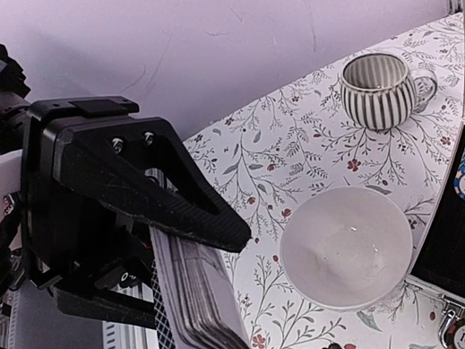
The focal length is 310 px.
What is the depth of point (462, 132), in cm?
29.9
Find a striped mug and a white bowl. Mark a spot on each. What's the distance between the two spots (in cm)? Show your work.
Striped mug: at (377, 92), depth ~ 32.3 cm
White bowl: at (345, 248), depth ~ 30.1 cm
Gap in the image plane ~ 17.9 cm
Depth gap = 32.3 - 30.1 = 2.2 cm
Distance = sqrt(gap in the image plane**2 + depth gap**2) = sqrt(17.9**2 + 2.2**2) = 18.0 cm
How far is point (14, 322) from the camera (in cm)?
49.6
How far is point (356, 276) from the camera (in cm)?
28.4
